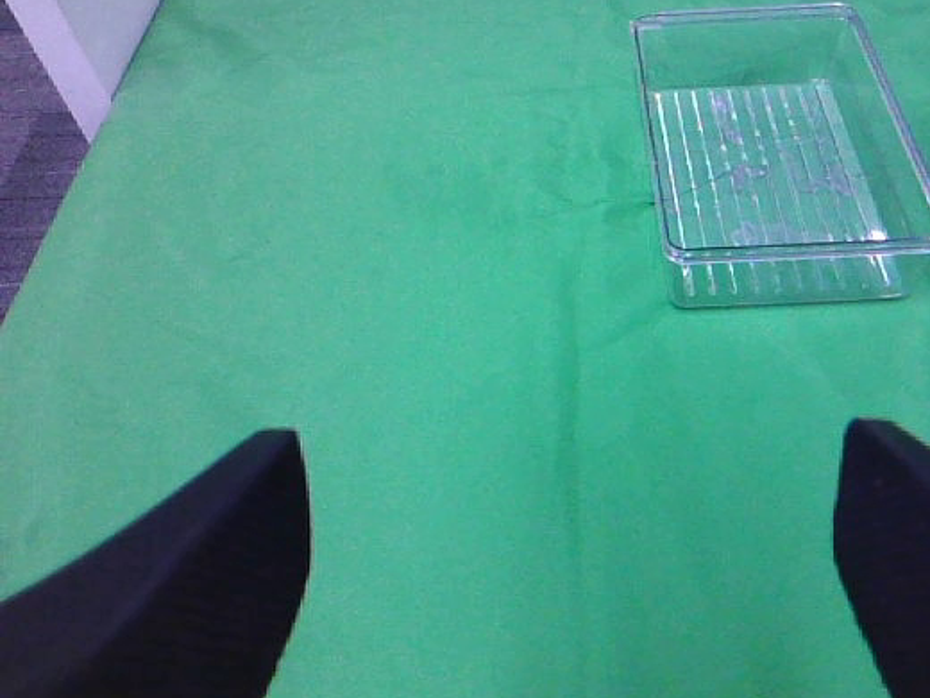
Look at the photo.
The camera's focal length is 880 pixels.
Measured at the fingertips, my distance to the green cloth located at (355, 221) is 0.387 metres.
